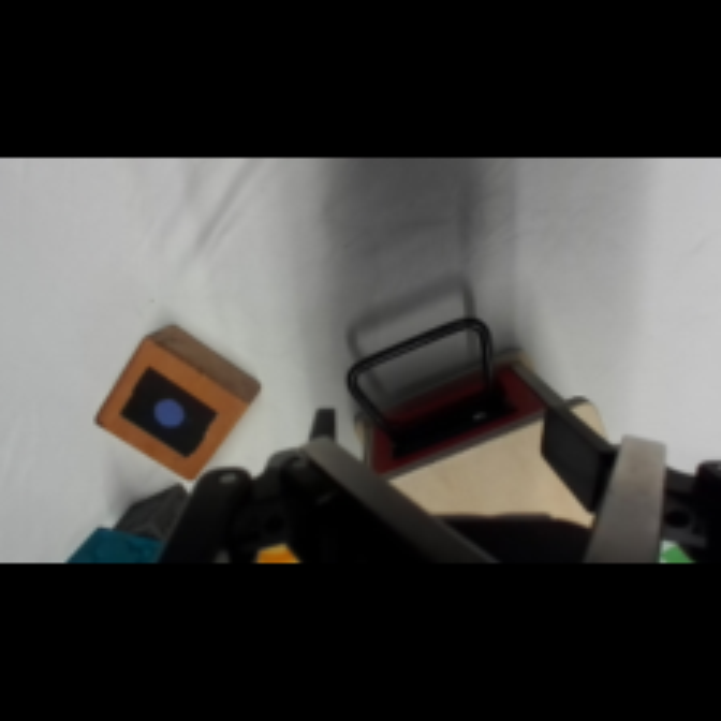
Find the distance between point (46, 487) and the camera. About 363 mm.
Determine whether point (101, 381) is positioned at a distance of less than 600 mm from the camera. Yes.
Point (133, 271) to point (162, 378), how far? About 89 mm.
